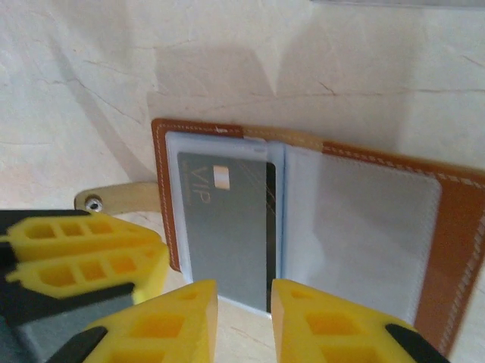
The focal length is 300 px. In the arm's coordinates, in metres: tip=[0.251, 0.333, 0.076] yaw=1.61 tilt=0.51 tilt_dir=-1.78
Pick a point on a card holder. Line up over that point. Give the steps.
Card holder: pixel (384, 227)
Where the gripper would land: (298, 224)
Gap right in the image: about 0.035 m
Gap up in the image: about 0.005 m
Image right, in the arm's axes = (cos(yaw), sin(yaw)) = (cos(1.61), sin(1.61)) = (-0.039, 0.999)
Image up, in the arm's axes = (-sin(yaw), cos(yaw)) = (-0.999, -0.039)
Move = gap right * image right + gap up * image up = 0.035 * (-0.039, 0.999) + 0.005 * (-0.999, -0.039) = (-0.006, 0.035) m
Target = tip + move = (0.251, 0.333) + (-0.006, 0.035) = (0.245, 0.368) m
Length of the move = sqrt((-0.006)^2 + 0.035^2) = 0.036 m
Already lined up (within 0.02 m)? 0.036 >= 0.02, so no
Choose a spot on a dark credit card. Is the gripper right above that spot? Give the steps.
Dark credit card: pixel (228, 192)
Where the gripper would land: (298, 224)
Gap right in the image: about -0.034 m
Gap up in the image: about 0.012 m
Image right, in the arm's axes = (cos(yaw), sin(yaw)) = (cos(1.61), sin(1.61)) = (-0.039, 0.999)
Image up, in the arm's axes = (-sin(yaw), cos(yaw)) = (-0.999, -0.039)
Move = gap right * image right + gap up * image up = -0.034 * (-0.039, 0.999) + 0.012 * (-0.999, -0.039) = (-0.011, -0.034) m
Target = tip + move = (0.251, 0.333) + (-0.011, -0.034) = (0.240, 0.299) m
Length of the move = sqrt((-0.011)^2 + (-0.034)^2) = 0.036 m
Lined up (within 0.02 m)? 0.036 >= 0.02, so no
